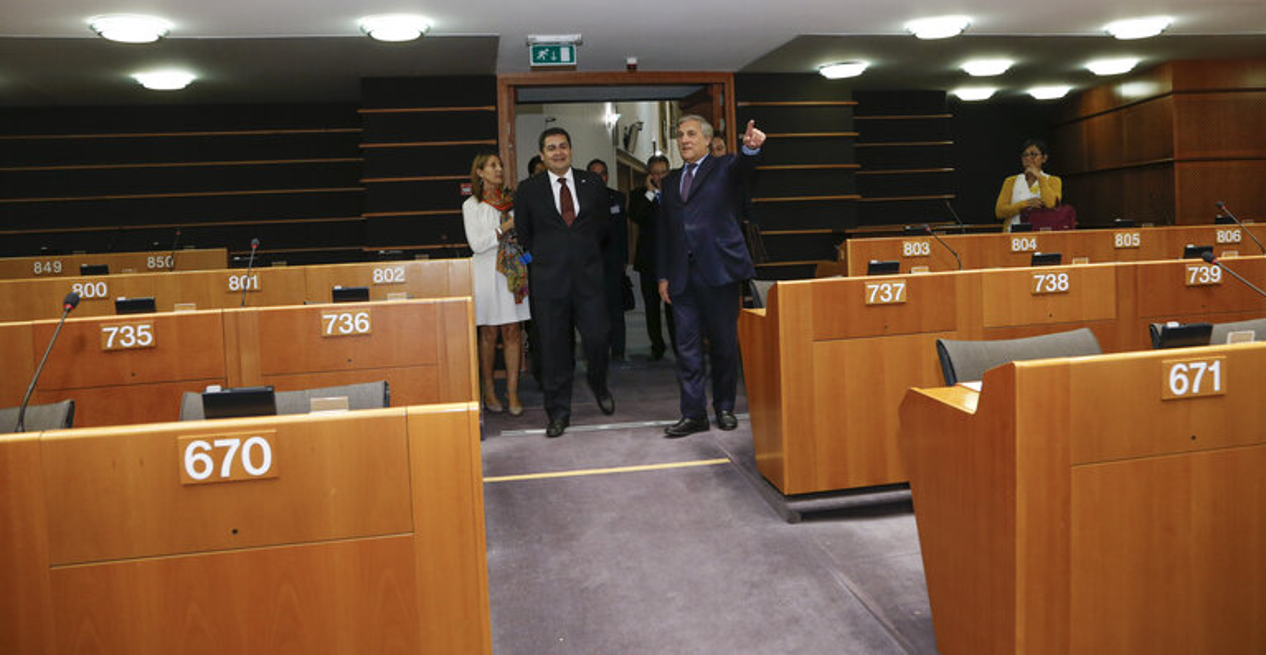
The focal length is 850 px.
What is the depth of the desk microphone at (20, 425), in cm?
187.5
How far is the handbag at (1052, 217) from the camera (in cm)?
549.2
